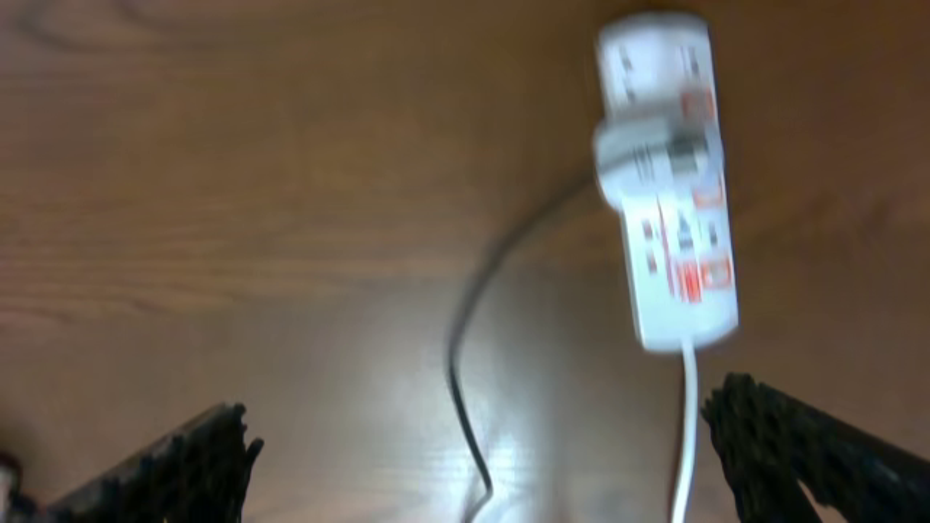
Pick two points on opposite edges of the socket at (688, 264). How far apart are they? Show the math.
Physical size ~ 6.8 cm
Edges: (628, 271), (733, 259)
Apparent size = sqrt((733 - 628)**2 + (271 - 259)**2) = 106 px
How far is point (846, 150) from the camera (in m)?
0.307
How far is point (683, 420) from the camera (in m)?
0.347
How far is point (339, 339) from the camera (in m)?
0.381
